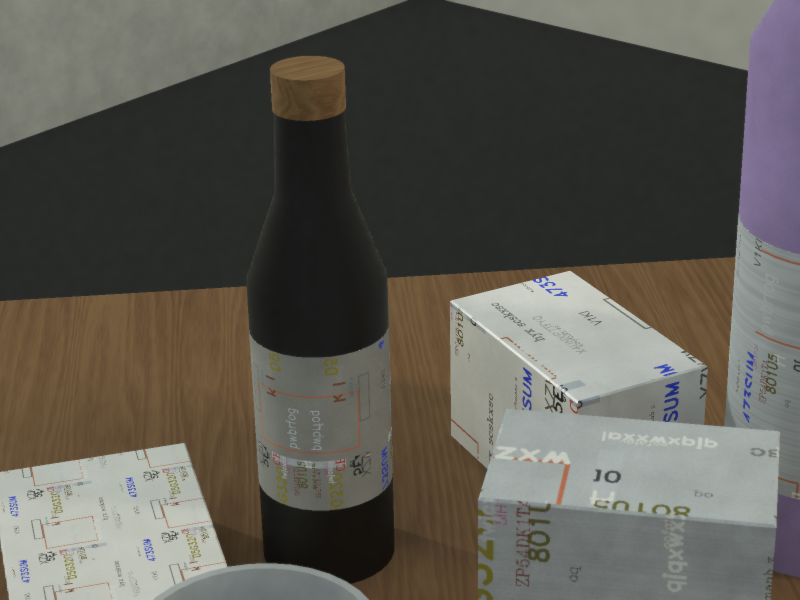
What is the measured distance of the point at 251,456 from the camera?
912 millimetres

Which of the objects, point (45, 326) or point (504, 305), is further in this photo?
point (45, 326)

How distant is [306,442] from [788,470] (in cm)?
20.8

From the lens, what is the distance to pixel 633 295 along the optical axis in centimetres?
106.6

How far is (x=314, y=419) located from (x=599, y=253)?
7.045ft

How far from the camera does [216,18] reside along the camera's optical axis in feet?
12.091

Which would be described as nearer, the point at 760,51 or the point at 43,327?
the point at 760,51

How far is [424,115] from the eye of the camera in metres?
3.459

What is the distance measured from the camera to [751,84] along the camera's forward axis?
74.8 centimetres

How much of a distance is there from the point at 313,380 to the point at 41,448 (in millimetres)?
219

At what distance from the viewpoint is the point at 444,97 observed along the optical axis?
139.61 inches

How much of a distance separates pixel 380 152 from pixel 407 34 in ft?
2.230

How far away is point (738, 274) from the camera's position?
0.786 meters

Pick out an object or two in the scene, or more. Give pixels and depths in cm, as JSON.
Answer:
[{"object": "bottle", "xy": [320, 343], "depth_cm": 75.7}]

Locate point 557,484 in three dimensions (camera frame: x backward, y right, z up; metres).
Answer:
(-0.574, 0.049, -0.058)

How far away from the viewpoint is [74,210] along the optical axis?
3.086m

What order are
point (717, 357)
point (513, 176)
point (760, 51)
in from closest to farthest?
point (760, 51)
point (717, 357)
point (513, 176)

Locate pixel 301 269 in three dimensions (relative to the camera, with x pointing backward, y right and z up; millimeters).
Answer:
(-748, -40, 12)
